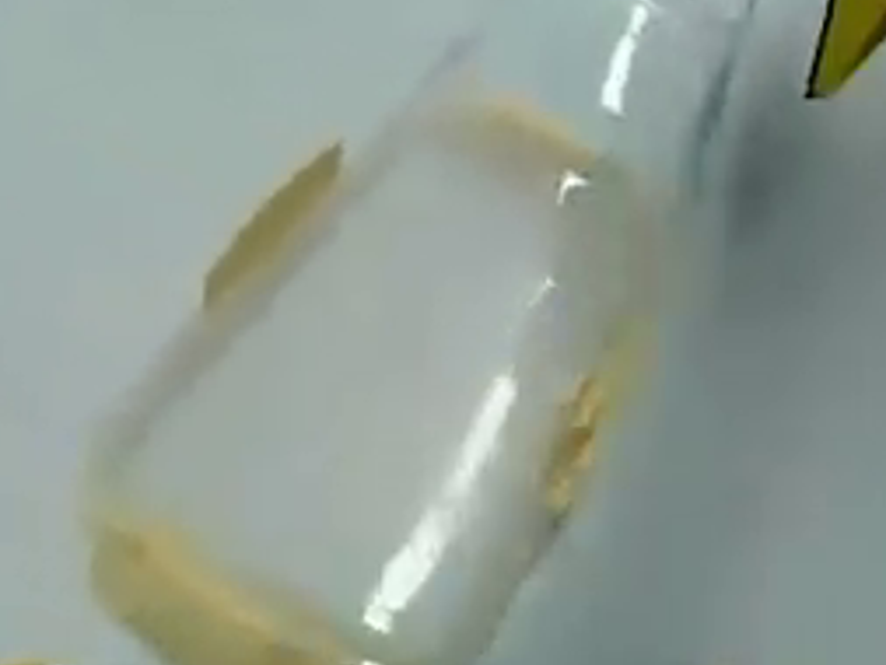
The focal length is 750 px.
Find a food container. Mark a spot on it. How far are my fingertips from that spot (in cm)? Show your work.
Where the fingertips would meet: pixel (357, 625), depth ~ 12.4 cm
Food container: pixel (334, 481), depth ~ 18.7 cm
Forward = object depth - fingertip depth = 18.7 - 12.4 = 6.3 cm
Right of the fingertips ~ -0.7 cm
Down from the fingertips ~ -1.4 cm
Distance = sqrt(forward**2 + right**2 + down**2) = sqrt(6.3**2 + (-0.7)**2 + (-1.4)**2) = 6.5 cm
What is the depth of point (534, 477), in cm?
18.9
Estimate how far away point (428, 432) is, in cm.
19.6
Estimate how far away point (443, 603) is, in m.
0.170
